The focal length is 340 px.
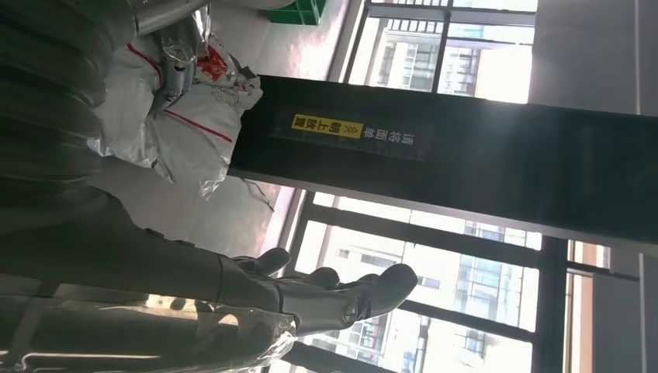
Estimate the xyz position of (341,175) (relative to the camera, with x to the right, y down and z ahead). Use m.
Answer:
(0.015, -0.018, 0.383)

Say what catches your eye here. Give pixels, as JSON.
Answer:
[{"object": "package", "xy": [178, 102]}]

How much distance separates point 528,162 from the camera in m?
0.351

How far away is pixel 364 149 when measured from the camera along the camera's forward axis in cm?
38.7

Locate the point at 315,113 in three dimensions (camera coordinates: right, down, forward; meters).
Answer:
(-0.015, -0.095, 0.412)

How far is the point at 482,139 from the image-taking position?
36.6 centimetres

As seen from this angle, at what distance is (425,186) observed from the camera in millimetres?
364

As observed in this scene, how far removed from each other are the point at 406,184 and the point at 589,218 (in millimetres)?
179

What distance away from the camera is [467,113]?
0.379m

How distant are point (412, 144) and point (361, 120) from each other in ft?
0.221

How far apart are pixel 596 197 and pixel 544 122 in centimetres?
9.3

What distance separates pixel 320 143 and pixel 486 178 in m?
0.188

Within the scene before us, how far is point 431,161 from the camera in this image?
1.213 ft

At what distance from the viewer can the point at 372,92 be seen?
41.0 centimetres

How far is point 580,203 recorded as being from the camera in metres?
0.331
